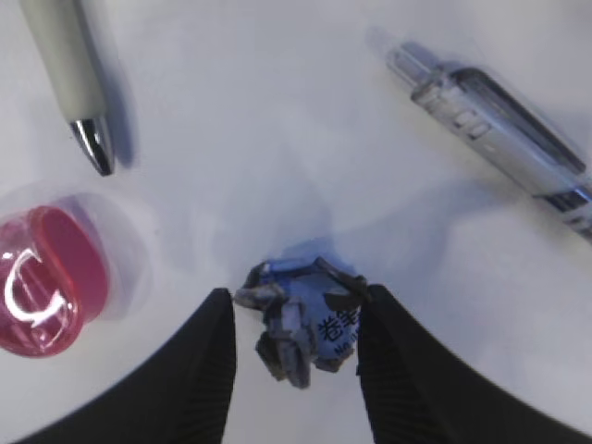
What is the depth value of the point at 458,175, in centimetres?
About 12.6 cm.
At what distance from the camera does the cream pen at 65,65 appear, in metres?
About 0.115 m.
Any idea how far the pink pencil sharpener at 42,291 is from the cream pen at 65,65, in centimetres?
About 6.2 cm.
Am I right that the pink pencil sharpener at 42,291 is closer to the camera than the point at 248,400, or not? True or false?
True.
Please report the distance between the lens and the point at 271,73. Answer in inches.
About 4.8 in.
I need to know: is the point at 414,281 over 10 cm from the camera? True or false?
True.
